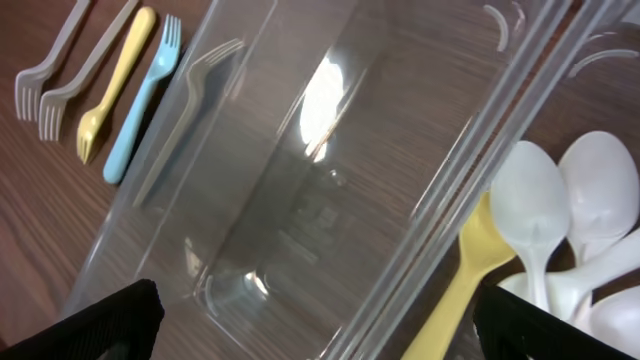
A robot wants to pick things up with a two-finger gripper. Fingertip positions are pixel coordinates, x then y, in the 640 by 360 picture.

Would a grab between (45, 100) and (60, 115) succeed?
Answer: Yes

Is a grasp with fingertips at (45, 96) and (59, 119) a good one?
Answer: Yes

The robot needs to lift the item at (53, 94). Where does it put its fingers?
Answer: [[35, 117], [56, 133]]

